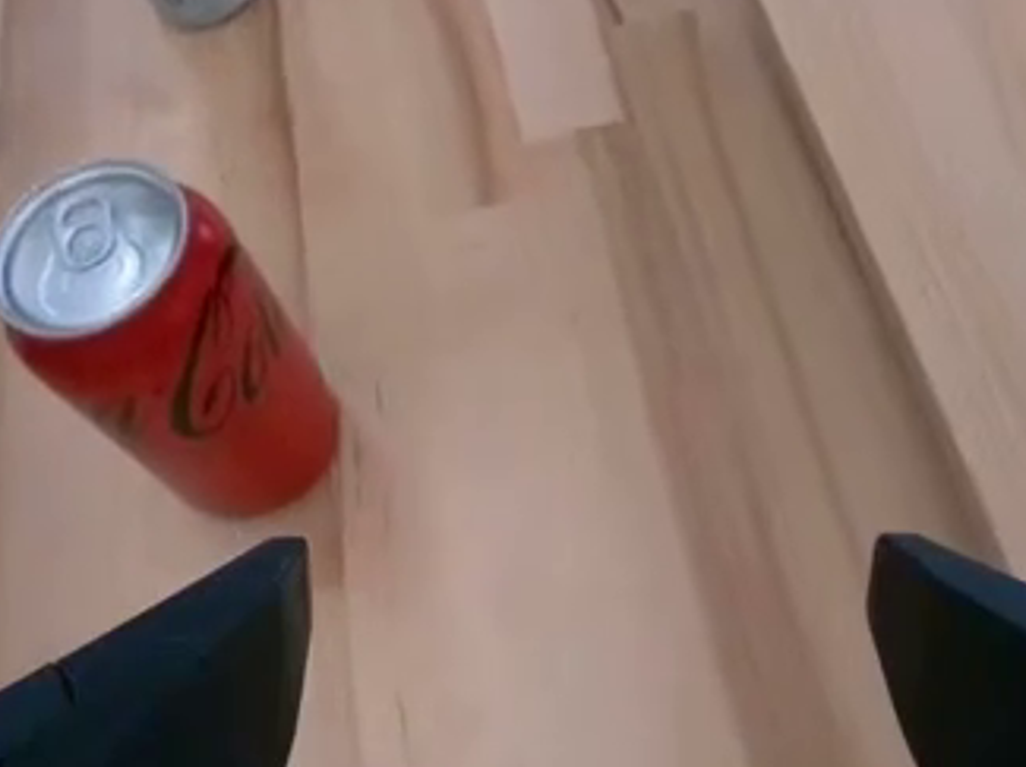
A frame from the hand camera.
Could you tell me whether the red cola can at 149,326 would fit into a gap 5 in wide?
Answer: yes
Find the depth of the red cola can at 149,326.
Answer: 10.0 in
